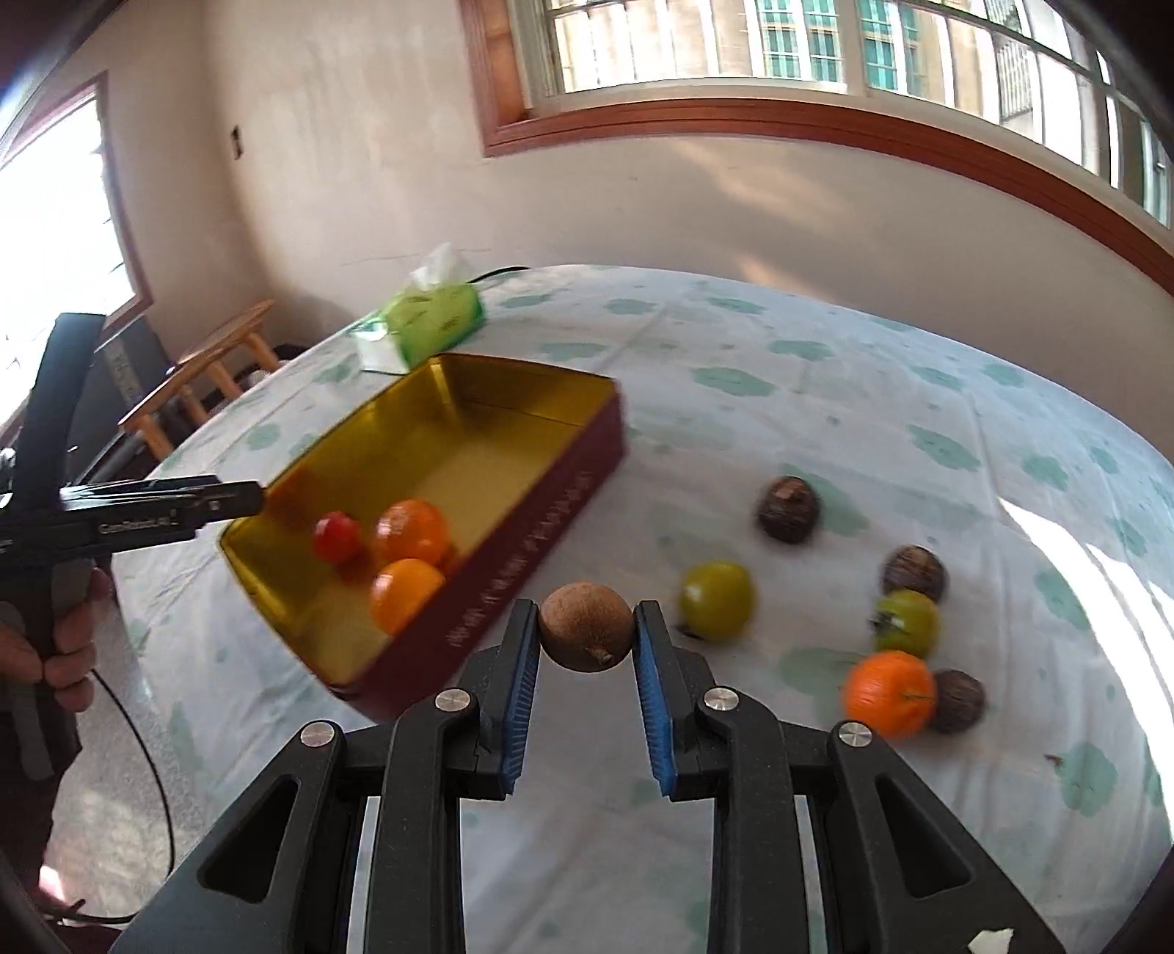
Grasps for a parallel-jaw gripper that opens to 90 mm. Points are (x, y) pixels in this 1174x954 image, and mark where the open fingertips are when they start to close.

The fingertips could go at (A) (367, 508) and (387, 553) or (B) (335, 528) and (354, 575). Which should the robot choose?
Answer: B

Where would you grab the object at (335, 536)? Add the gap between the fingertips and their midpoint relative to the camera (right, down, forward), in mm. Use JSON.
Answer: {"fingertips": [[299, 561], [392, 529]], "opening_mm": 73, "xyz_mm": [-154, 30, 261]}

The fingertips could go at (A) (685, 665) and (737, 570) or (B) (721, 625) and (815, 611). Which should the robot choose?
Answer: A

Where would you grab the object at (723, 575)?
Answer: [[657, 603], [773, 627]]

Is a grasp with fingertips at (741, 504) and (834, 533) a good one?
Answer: Yes

